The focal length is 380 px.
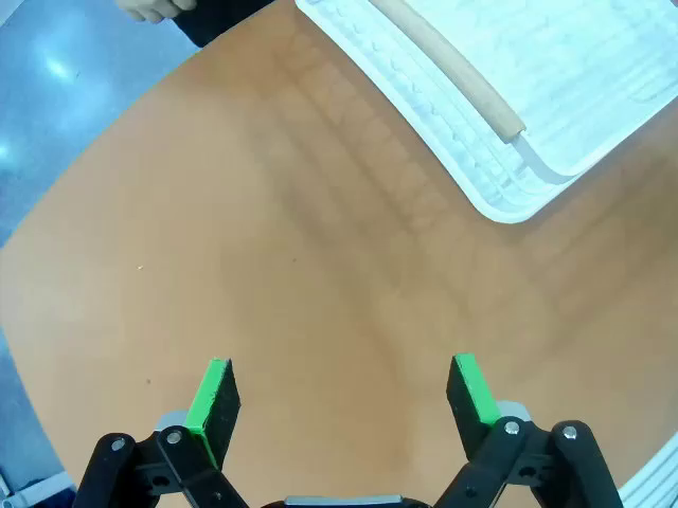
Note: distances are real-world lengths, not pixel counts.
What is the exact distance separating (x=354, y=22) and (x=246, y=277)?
0.825ft

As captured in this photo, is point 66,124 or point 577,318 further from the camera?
point 66,124

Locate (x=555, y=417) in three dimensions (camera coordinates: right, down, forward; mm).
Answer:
(176, 129, 260)

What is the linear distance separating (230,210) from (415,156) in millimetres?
156

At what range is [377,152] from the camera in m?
0.298

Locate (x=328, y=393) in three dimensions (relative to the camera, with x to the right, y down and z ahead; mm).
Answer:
(-7, 102, 281)

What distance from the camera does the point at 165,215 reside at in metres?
0.310

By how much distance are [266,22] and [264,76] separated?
69 mm

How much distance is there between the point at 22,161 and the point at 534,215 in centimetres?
175.9

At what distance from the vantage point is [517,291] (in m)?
0.275

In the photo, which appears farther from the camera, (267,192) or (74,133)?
(74,133)

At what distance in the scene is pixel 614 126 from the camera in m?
0.275

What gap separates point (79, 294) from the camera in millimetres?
310

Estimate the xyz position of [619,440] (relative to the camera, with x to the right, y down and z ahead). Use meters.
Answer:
(0.249, 0.161, 0.248)

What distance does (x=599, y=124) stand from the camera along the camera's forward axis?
27.8 cm

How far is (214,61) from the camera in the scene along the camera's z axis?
32.5 centimetres

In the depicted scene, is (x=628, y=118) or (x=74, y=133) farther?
(x=74, y=133)

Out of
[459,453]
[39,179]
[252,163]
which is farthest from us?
[39,179]

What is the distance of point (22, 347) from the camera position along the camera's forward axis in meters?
0.311

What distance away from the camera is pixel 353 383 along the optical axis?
280 millimetres

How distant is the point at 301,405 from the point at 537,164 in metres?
0.234

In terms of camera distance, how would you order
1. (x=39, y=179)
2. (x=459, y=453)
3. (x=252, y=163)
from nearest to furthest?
(x=459, y=453), (x=252, y=163), (x=39, y=179)

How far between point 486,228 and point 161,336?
28.0 cm
